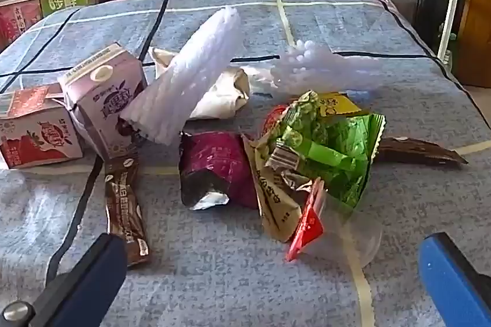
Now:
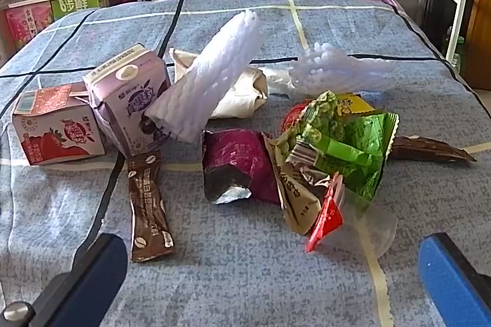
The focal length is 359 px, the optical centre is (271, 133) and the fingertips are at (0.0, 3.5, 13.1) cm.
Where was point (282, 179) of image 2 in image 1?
[261, 184]
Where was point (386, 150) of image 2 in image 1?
[371, 153]
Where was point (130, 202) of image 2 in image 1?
[105, 207]
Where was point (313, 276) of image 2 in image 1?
[293, 287]
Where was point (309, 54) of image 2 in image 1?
[292, 52]
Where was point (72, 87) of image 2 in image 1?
[49, 89]
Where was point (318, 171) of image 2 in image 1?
[300, 175]
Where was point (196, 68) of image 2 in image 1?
[173, 68]
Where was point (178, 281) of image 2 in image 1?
[153, 292]
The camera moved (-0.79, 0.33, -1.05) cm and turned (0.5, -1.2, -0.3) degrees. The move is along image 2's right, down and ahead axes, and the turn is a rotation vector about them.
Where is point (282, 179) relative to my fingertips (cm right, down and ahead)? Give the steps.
In image 1: (261, 184)
Lens distortion: small
With the camera's turn undone = (261, 184) rotated by (-0.5, 1.2, 0.3) degrees = (268, 187)
Shift in x = 268 - 282 = -14 px
Pixels from centre = 268 - 271 = -3 px
Depth = (focal length * move right - pixels from centre * move ahead) / shift = (359 * (-0.79) - (-3) * (-1.05)) / (-14) = (-283.61 - 3.15) / (-14) = -286.76 / (-14) = 20.5 cm
Right of the camera = (x - centre x) * depth / focal length = (282 - 271) * 20.5 / 359 = 0.6 cm
Down from the camera = (y - centre y) * depth / focal length = (179 - 133) * 20.5 / 359 = 2.6 cm
From the fingertips = (right, down, depth) - fingertips = (0.6, 2.6, 20.5) - (0.0, 3.5, 13.1) = (0.6, -0.9, 7.4) cm
Between the fingers? no
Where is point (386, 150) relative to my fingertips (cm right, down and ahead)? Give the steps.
In image 1: (371, 153)
Lens distortion: small
With the camera's turn undone = (371, 153) rotated by (-0.5, 1.2, 0.3) degrees = (379, 157)
Shift in x = 379 - 386 = -7 px, too small to triangulate
Estimated depth ~ 20.6 cm
Right of the camera ~ 6.9 cm
Down from the camera ~ 1.0 cm
From the fingertips = (right, down, depth) - fingertips = (6.9, 1.0, 20.6) - (0.0, 3.5, 13.1) = (6.9, -2.5, 7.5) cm
Between the fingers? no
